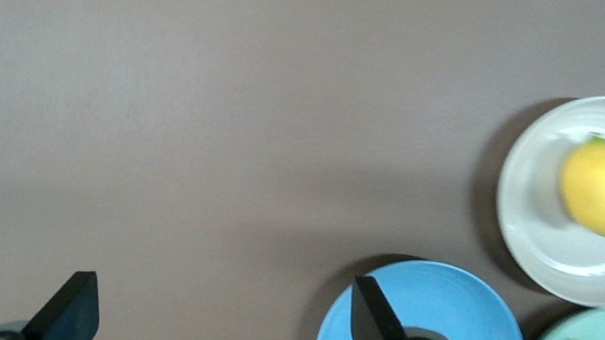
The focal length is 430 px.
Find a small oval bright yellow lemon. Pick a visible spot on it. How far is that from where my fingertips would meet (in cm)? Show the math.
Where the fingertips would meet: at (225, 296), depth ~ 16.4 cm
Small oval bright yellow lemon: at (584, 167), depth ~ 39.7 cm
Forward = object depth - fingertip depth = 39.7 - 16.4 = 23.3 cm
Right of the fingertips ~ 31.9 cm
Down from the fingertips ~ -3.1 cm
Straight-line distance = sqrt(forward**2 + right**2 + down**2) = sqrt(23.3**2 + 31.9**2 + (-3.1)**2) = 39.6 cm
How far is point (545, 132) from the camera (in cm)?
41.6
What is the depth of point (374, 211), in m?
0.429
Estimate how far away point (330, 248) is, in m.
0.430
